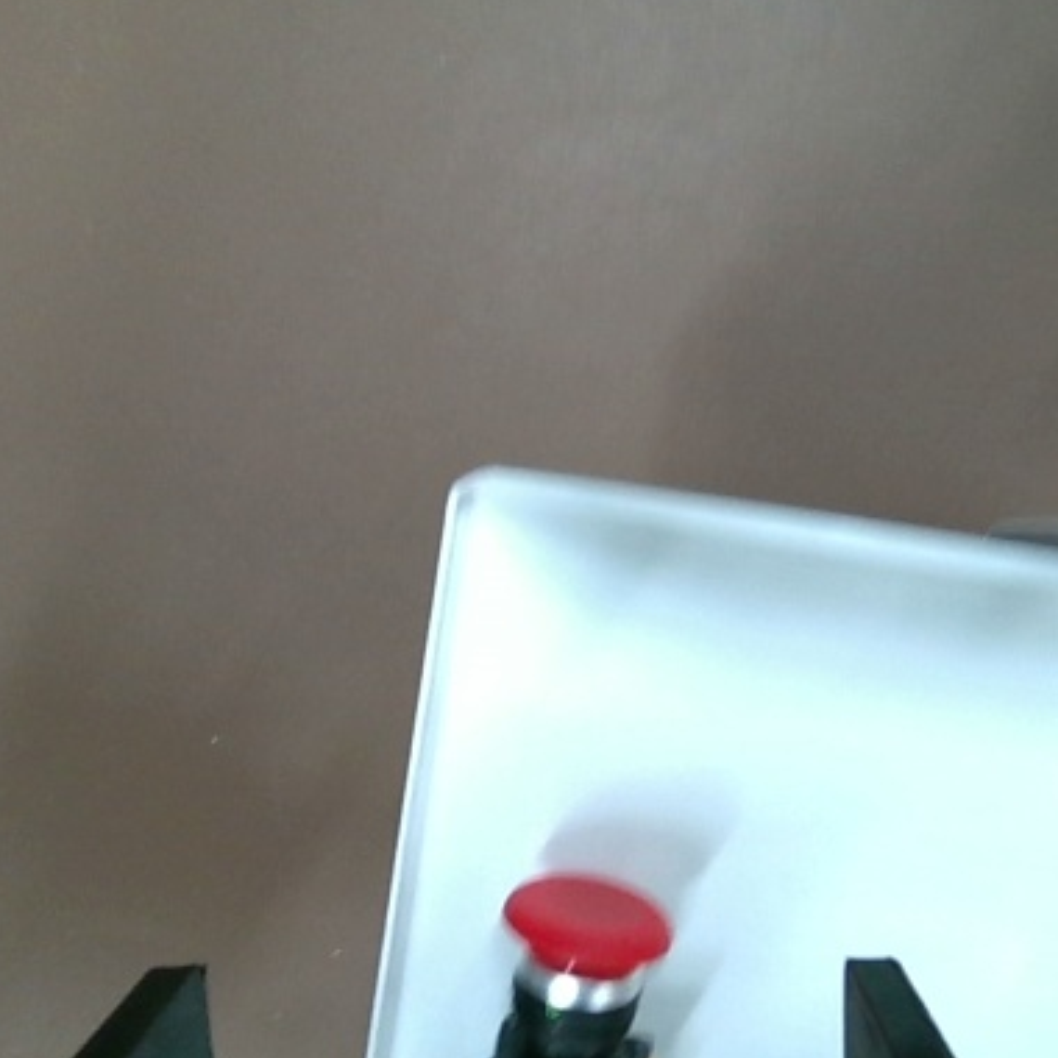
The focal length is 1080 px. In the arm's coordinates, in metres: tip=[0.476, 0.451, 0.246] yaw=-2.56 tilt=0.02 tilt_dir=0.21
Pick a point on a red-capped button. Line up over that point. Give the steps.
Red-capped button: pixel (586, 925)
Spot straight below the gripper: (556, 793)
Error right in the image ≈ 0.008 m
Error up in the image ≈ -0.023 m
Image right, in the arm's axes = (cos(yaw), sin(yaw)) = (cos(-2.56), sin(-2.56)) = (-0.836, -0.549)
Image up, in the arm's axes = (-sin(yaw), cos(yaw)) = (0.549, -0.836)
Move = error right * image right + error up * image up = 0.008 * (-0.836, -0.549) + (-0.023) * (0.549, -0.836) = (-0.019, 0.015) m
Target = tip + move = (0.476, 0.451) + (-0.019, 0.015) = (0.457, 0.466) m
Distance to move = sqrt((-0.019)^2 + 0.015^2) = 0.024 m
Lined up before moving (within 0.02 m)? 0.024 >= 0.02, so no
